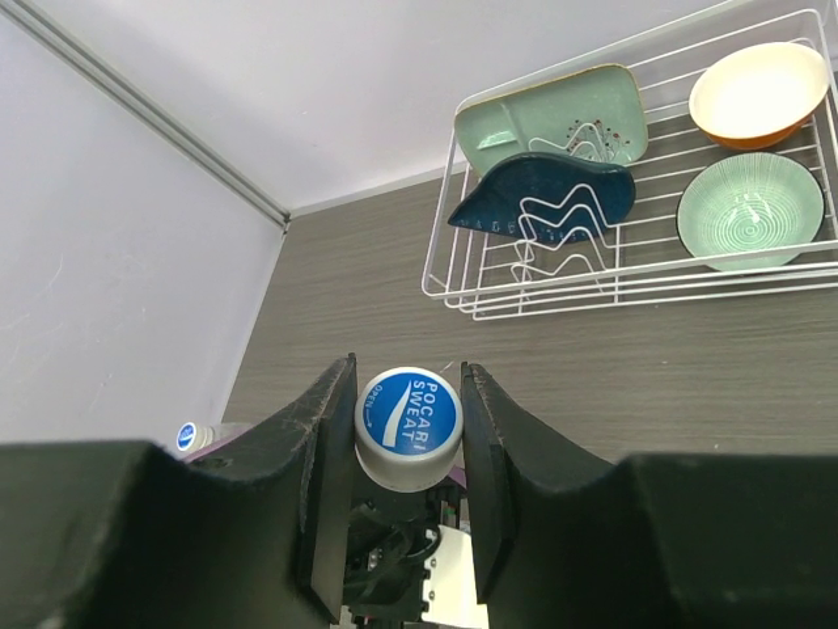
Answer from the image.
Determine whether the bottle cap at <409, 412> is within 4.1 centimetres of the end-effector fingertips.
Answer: yes
